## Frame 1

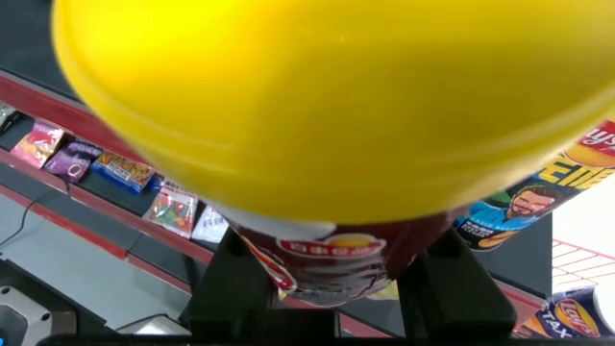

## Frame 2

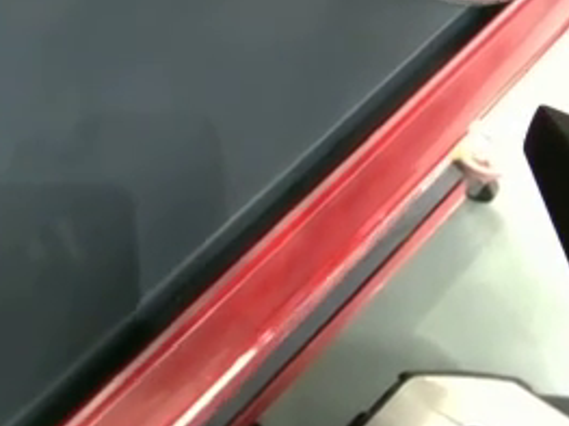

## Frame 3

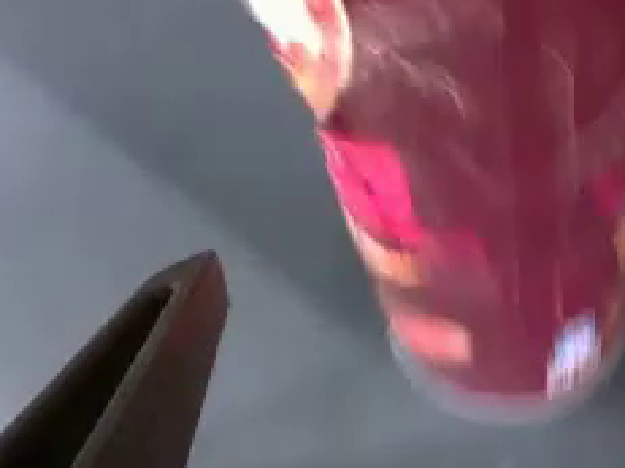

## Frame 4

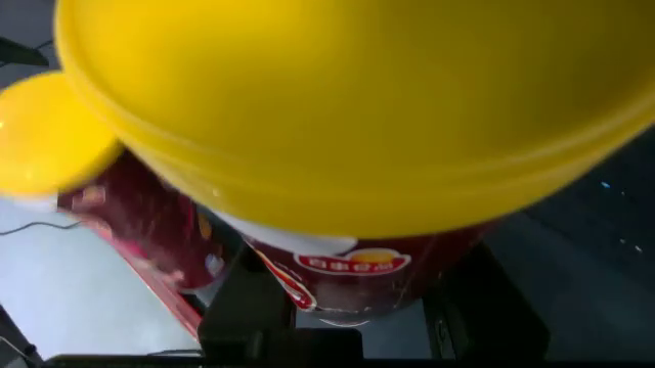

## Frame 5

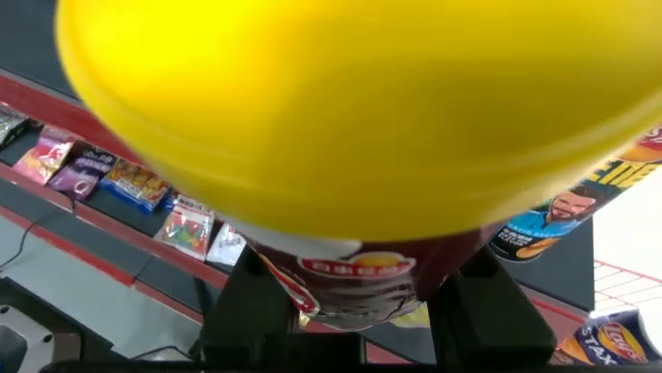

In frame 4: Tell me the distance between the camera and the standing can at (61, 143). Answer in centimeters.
14.1
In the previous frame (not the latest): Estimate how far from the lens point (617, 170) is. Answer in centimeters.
26.3
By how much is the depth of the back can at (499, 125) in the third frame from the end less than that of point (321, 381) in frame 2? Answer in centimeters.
103.5
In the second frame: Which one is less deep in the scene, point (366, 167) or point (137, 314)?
point (137, 314)
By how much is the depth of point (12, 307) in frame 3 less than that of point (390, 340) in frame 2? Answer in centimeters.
93.0
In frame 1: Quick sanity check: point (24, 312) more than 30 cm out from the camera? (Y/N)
Y
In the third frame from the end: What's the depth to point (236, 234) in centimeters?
26.9
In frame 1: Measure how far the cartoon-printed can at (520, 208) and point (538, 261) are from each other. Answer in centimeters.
10.3
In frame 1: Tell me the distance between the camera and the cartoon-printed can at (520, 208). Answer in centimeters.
21.9
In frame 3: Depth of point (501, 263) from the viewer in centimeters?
14.2
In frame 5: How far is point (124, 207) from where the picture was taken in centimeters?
77.3
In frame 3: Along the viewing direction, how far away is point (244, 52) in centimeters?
29.9
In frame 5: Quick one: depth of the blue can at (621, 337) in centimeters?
40.5
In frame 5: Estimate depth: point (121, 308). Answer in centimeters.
109.8
